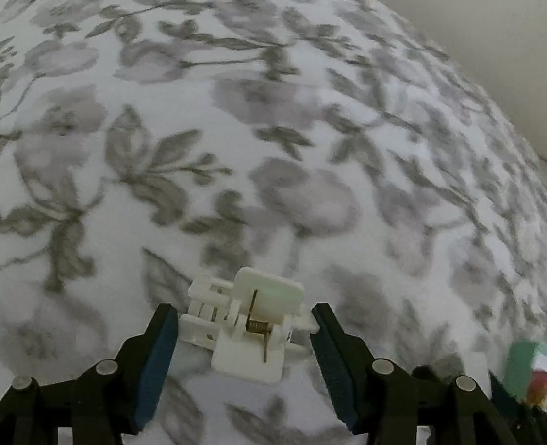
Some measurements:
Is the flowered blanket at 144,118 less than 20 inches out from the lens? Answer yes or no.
yes
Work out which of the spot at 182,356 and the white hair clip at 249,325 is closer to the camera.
The white hair clip at 249,325, it seems.
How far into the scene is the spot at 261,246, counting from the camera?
It's 6.1 inches away.
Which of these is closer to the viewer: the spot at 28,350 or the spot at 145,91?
Pretty sure it's the spot at 28,350.
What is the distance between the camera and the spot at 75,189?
Close to 5.2 inches.
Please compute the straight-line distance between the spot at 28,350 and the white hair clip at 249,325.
~4.6 inches
